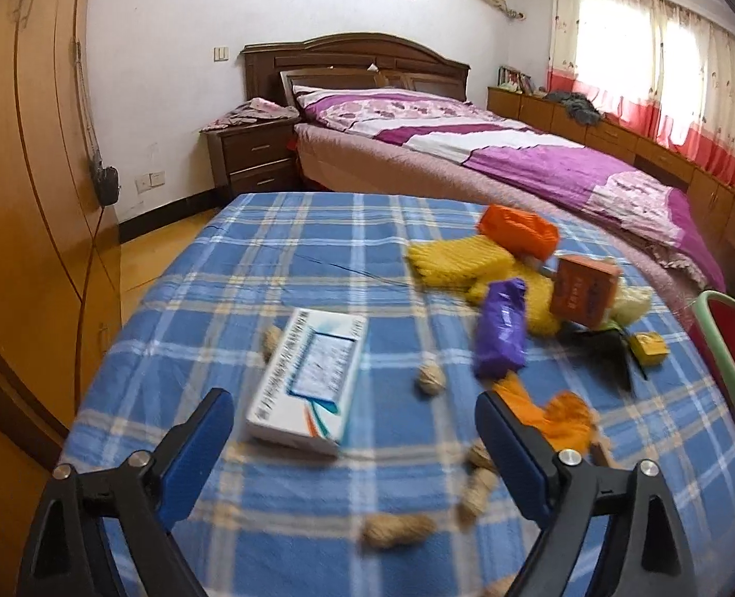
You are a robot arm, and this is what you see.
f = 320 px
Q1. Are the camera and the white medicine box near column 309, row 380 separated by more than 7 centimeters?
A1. Yep

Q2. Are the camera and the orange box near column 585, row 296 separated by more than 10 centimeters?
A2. Yep

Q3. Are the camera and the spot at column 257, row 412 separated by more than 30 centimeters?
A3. Nope

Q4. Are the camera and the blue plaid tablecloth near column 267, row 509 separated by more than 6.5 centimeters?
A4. Yep

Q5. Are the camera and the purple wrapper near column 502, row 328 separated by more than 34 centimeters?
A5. Nope

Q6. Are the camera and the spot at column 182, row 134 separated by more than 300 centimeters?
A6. Nope

